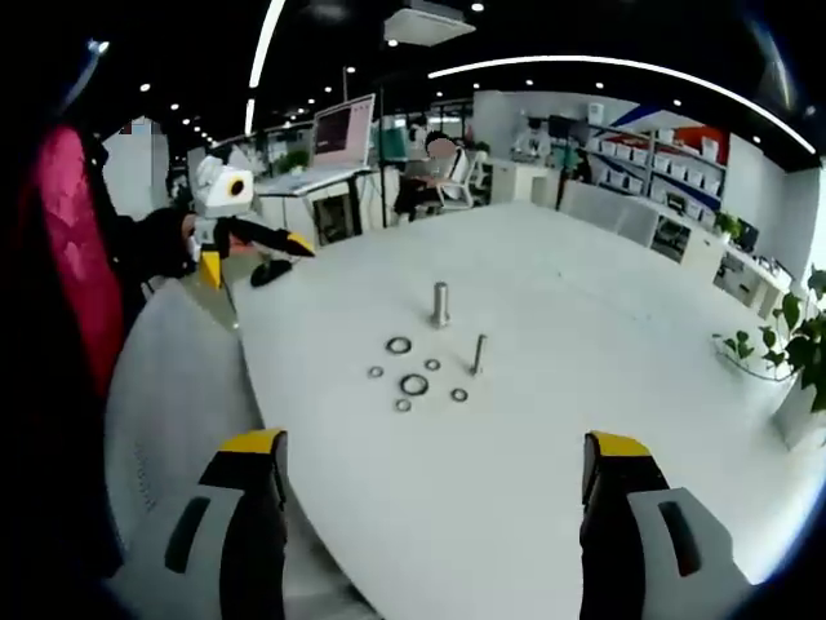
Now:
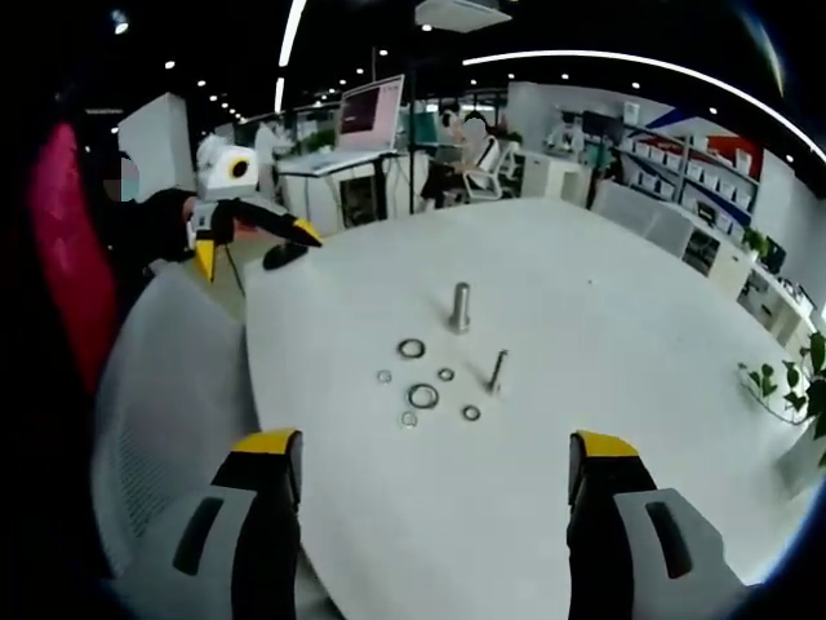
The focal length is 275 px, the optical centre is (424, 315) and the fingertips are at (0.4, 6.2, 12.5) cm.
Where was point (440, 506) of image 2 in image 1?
[441, 480]
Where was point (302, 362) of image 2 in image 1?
[299, 364]
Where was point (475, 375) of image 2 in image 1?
[459, 362]
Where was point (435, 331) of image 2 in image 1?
[419, 328]
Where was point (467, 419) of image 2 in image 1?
[456, 400]
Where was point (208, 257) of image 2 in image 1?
[215, 267]
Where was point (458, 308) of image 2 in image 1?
[438, 305]
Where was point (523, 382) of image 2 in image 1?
[505, 365]
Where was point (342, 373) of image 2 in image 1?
[337, 371]
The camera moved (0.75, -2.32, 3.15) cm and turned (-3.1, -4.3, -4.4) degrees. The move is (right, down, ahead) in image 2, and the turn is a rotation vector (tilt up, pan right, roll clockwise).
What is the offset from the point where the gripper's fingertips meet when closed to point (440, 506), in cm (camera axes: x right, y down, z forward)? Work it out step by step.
Same point in image 1: (441, 480)
Lens distortion: too large to triangulate
Estimated depth ~ 19.3 cm
Right of the camera ~ 1.4 cm
Down from the camera ~ 16.3 cm
From the fingertips = (right, down, depth) - fingertips = (1.4, 16.3, 19.3) - (0.4, 6.2, 12.5) = (1.0, 10.1, 6.8) cm
Between the fingers? no
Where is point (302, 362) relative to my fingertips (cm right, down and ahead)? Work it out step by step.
Same point in image 1: (299, 364)
Lens distortion: small
With the camera's turn undone = (299, 364) rotated by (3.1, 4.3, 4.4) degrees = (321, 339)
Shift in y = 339 - 362 = -23 px
Pixels from centre = 339 - 315 = 24 px
Depth = (focal length * move down - pixels from centre * move ahead) / shift = (275 * (-2.32) - 24 * 3.15) / (-23) = (-638 - 75.6) / (-23) = -713.6 / (-23) = 31.0 cm
Right of the camera ~ -14.9 cm
Down from the camera ~ 5.7 cm
From the fingertips = (right, down, depth) - fingertips = (-14.9, 5.7, 31.0) - (0.4, 6.2, 12.5) = (-15.3, -0.5, 18.5) cm
Between the fingers? no
